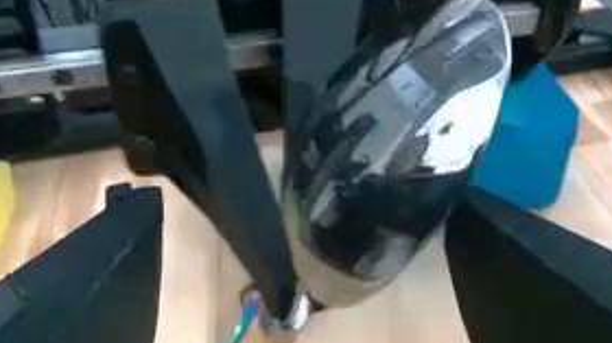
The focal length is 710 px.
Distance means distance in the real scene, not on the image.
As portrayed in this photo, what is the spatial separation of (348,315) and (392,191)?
1.109ft

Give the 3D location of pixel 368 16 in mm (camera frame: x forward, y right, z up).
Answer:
(175, 15, 39)

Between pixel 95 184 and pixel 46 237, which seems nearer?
pixel 46 237

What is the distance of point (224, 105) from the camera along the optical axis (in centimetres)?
16.3

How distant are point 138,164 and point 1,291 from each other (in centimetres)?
13.1

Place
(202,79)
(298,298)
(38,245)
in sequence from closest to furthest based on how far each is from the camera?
(298,298), (202,79), (38,245)

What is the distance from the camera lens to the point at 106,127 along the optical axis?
0.614 metres

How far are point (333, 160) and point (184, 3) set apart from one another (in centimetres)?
8.2

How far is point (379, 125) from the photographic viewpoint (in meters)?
0.102

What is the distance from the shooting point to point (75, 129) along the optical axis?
23.94 inches

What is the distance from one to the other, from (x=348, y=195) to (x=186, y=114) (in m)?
0.070

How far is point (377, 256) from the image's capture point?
0.348 ft

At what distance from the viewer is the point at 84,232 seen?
3.29 inches

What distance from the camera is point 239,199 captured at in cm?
15.1

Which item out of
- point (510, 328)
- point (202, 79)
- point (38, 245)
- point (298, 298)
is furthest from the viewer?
point (38, 245)

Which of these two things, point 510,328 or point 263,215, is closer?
point 510,328

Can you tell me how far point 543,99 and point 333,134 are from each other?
42.5cm

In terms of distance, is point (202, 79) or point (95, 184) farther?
point (95, 184)

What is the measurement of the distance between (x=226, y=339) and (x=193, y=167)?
0.899ft

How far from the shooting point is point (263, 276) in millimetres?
146

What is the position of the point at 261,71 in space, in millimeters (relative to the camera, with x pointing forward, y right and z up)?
(203, -13, 29)

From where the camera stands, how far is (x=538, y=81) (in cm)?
50.8

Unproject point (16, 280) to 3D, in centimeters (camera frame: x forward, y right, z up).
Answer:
(7.1, -2.9, -1.1)
